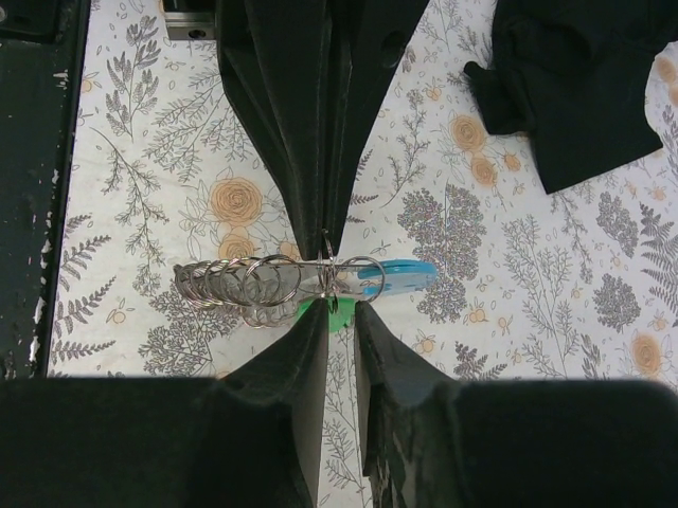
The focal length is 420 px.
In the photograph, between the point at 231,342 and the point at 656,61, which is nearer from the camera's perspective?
the point at 231,342

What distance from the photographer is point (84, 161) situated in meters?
0.288

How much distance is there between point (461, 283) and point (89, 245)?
11.40 inches

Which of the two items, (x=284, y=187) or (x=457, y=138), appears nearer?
(x=284, y=187)

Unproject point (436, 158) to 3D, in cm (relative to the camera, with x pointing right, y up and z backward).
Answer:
(8.8, 9.4, -38.6)

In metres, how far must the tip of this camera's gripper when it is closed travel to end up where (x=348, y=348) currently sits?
0.177

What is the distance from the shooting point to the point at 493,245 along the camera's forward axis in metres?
0.384

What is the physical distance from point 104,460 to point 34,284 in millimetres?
293

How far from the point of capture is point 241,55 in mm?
136

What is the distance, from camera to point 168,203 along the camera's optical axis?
300 millimetres

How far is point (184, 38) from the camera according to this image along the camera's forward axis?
145 millimetres

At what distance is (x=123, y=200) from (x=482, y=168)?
1.028 feet

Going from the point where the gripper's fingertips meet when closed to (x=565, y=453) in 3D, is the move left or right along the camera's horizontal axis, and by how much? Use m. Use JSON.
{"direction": "right", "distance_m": 0.017}

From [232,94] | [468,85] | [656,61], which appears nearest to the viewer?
[232,94]

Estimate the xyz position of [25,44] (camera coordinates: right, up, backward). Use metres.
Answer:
(-0.226, 0.152, -0.292)

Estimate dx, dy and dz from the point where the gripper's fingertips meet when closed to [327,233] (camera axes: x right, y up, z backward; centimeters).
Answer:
(-0.5, 2.8, -0.3)

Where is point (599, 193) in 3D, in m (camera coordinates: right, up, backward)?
(0.277, 0.071, -0.444)

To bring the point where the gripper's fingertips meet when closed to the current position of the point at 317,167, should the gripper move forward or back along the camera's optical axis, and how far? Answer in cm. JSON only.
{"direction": "back", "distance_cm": 1.9}

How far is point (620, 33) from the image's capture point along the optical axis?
455mm

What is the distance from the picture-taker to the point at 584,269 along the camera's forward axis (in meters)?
0.413

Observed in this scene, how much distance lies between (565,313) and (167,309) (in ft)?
1.148

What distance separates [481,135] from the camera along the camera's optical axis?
16.11 inches

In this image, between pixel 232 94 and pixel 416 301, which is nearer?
pixel 232 94

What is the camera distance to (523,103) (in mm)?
393

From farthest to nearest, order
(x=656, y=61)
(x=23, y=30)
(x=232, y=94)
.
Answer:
(x=656, y=61) > (x=23, y=30) > (x=232, y=94)

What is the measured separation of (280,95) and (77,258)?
23.2 cm
